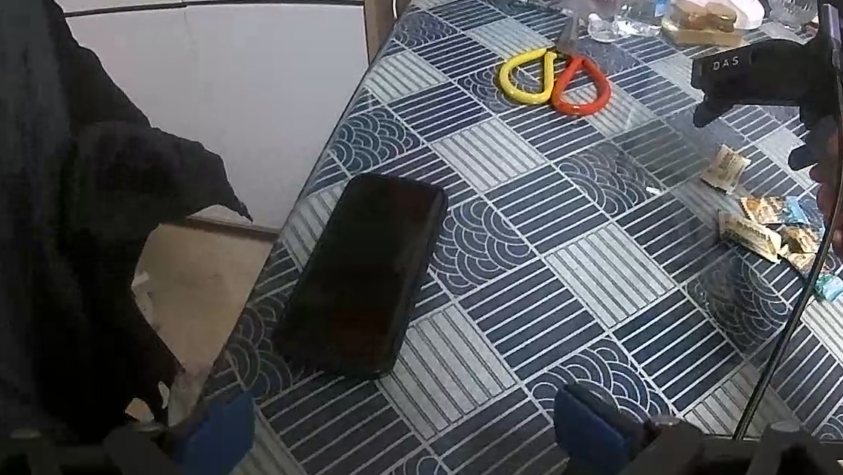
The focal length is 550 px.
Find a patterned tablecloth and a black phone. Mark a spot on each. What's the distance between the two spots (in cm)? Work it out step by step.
Patterned tablecloth: at (548, 259), depth ≈ 37.9 cm
Black phone: at (363, 275), depth ≈ 36.2 cm
Gap across the image ≈ 12.8 cm
Depth gap = 37.9 - 36.2 = 1.7 cm
Distance = √(gap across the image² + depth gap²) = √(12.8² + 1.7²) = 12.9 cm
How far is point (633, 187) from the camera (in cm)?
42.1
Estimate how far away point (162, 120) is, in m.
1.019
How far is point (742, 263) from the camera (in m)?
0.369
